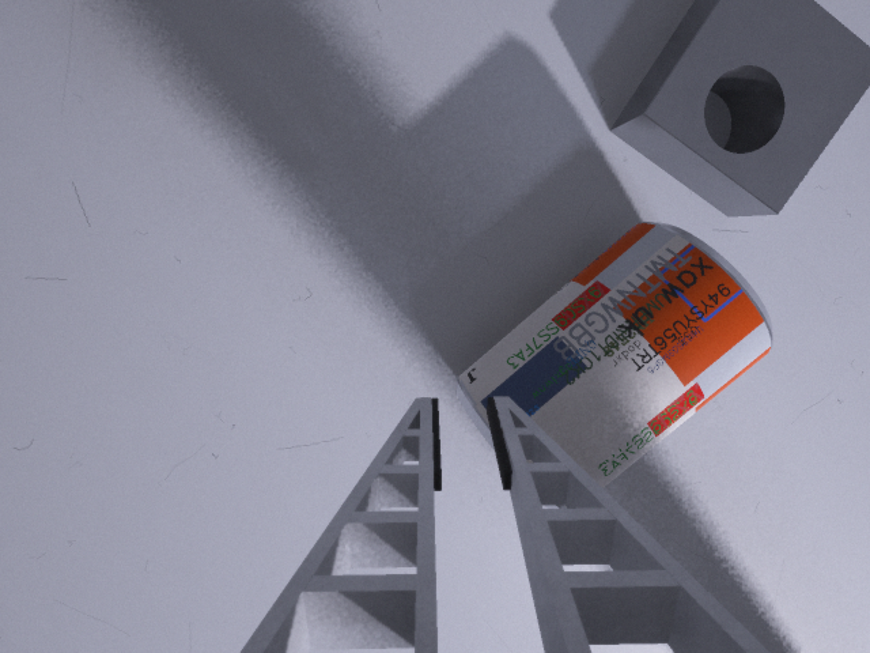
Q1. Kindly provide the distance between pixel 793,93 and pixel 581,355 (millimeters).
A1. 141

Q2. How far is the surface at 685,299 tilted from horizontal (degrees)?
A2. 23

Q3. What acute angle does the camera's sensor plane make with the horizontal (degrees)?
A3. 11

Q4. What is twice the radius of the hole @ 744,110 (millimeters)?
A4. 34

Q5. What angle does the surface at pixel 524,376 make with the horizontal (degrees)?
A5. 51

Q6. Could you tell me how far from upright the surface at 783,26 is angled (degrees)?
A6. 90

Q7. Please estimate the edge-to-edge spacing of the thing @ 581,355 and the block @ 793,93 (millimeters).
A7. 32

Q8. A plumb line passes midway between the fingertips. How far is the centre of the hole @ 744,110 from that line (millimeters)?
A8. 157

